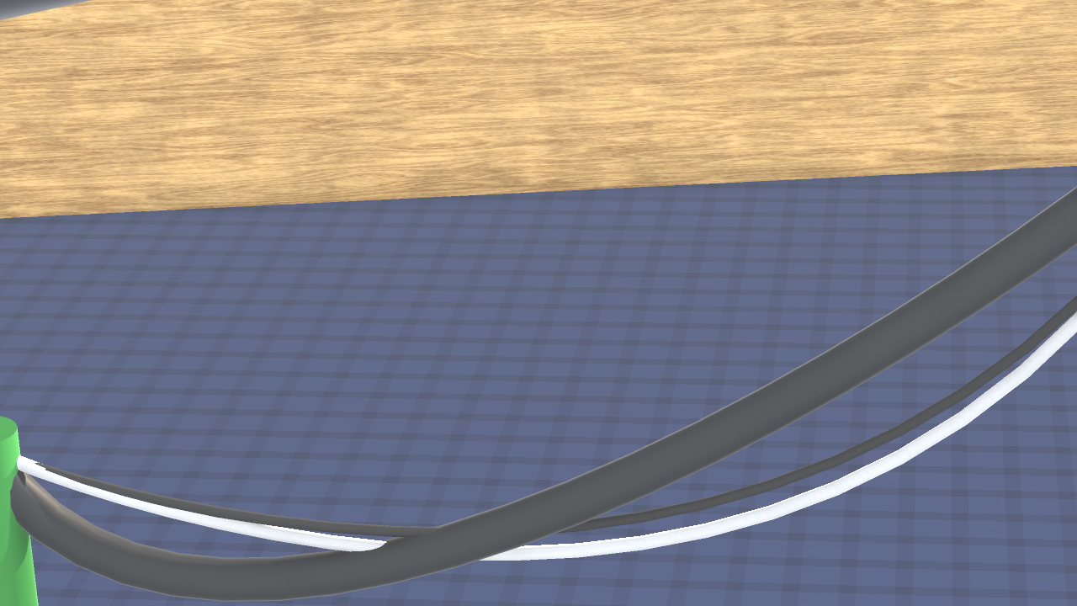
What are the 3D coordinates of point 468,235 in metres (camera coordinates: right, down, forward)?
(-0.093, -0.090, 3.755)

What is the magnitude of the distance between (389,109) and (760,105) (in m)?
0.506

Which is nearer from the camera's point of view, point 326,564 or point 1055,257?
point 1055,257

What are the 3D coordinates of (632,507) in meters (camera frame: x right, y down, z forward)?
(0.099, 0.216, 2.983)

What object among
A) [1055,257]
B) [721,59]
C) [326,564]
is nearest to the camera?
[1055,257]

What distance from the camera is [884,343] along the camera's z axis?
2.459ft

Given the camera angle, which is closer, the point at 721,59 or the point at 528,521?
the point at 528,521

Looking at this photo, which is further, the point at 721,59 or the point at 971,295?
the point at 721,59

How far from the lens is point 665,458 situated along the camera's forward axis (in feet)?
2.523

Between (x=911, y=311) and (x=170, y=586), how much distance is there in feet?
0.731

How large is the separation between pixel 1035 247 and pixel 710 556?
215.6cm

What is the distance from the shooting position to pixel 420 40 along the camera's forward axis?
12.510 ft

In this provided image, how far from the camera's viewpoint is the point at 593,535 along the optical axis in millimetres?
2927

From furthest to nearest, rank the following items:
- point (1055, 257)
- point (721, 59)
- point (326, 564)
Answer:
1. point (721, 59)
2. point (326, 564)
3. point (1055, 257)

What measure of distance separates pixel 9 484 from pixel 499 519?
138mm

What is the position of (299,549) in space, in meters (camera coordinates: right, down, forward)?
(-0.247, 0.254, 2.925)

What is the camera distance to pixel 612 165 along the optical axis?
12.762 ft

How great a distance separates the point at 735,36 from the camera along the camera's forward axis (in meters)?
3.827

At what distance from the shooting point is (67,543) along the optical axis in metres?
0.797

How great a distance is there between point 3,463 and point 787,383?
21.9 cm

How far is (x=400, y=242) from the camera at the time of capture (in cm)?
373.9

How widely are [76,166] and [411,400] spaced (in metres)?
0.825

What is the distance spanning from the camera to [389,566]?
790 mm
